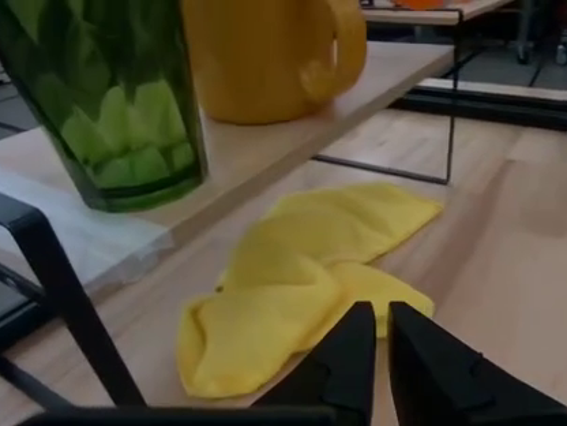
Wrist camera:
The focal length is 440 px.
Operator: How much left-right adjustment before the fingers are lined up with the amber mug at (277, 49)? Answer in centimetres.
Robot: 5.2 centimetres left.
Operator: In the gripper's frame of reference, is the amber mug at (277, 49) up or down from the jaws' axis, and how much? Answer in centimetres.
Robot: The TCP, moving up or down in the gripper frame to center on the amber mug at (277, 49), needs to go 7.8 centimetres up.
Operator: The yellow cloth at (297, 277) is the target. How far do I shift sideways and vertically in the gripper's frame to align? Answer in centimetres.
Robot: The alignment correction needed for the yellow cloth at (297, 277) in the end effector's frame is 4.6 centimetres left and 6.8 centimetres down.
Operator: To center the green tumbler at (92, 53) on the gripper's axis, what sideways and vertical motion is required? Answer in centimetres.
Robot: Move the gripper 10.8 centimetres left and 6.9 centimetres up.
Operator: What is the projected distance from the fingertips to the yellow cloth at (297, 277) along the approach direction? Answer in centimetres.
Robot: Approx. 18.8 centimetres.
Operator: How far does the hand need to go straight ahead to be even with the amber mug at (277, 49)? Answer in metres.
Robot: Still 0.184 metres.
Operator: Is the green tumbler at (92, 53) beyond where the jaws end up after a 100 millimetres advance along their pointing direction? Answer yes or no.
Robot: no
